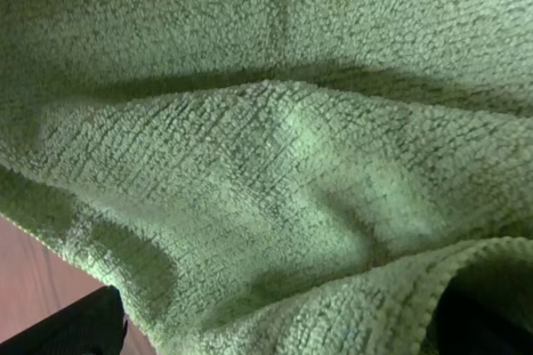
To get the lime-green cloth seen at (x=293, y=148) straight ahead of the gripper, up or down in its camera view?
Up.

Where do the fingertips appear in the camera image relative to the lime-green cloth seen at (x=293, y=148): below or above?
Below.

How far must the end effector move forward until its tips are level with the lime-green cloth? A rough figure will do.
3cm.

